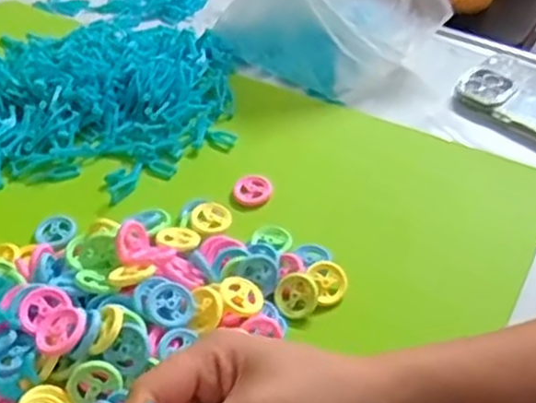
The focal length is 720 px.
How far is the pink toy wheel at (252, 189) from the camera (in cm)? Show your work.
Opposite edges: (231, 192), (273, 192)
Physical span: about 3.3 cm
Span in the image = 273 - 231 = 42 px
Distance from the camera = focal length * physical span / span in the image = 720 * 3.3 / 42 = 56.6 cm
